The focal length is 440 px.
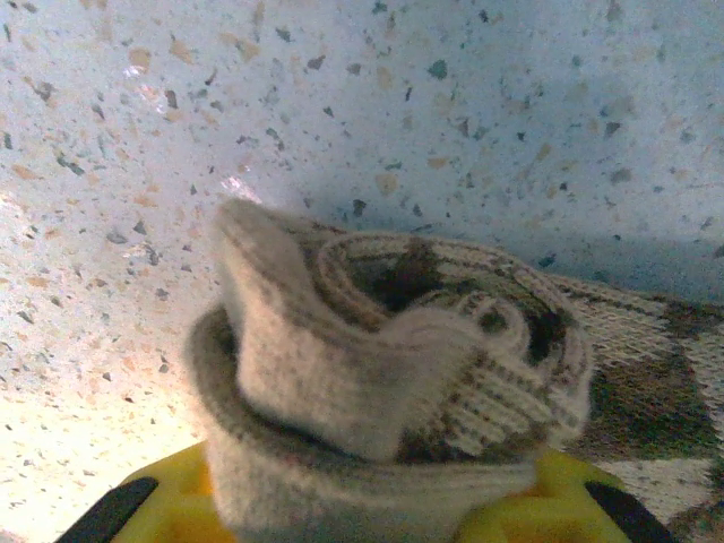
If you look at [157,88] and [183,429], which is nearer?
[157,88]

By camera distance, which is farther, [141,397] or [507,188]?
[141,397]

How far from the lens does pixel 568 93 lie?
6.7 centimetres

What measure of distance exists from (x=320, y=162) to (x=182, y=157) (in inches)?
0.99

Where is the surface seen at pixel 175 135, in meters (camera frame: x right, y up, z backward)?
(-0.033, 0.024, -0.077)

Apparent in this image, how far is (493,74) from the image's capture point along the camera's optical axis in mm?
66

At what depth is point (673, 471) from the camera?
0.294 feet

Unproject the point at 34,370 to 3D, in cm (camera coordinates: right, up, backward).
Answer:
(-8.4, -2.6, -11.2)

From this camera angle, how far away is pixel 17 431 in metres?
0.125

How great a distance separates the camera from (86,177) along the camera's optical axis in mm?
83

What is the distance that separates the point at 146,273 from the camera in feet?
0.303

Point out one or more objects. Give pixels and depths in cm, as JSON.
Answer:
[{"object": "roll", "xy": [385, 373], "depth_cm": 5.9}]

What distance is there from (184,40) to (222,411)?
0.057m

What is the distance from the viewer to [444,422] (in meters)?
0.063

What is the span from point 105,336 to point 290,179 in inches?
2.45

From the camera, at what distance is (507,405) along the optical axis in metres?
0.065

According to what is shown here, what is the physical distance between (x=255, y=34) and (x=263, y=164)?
2.0cm
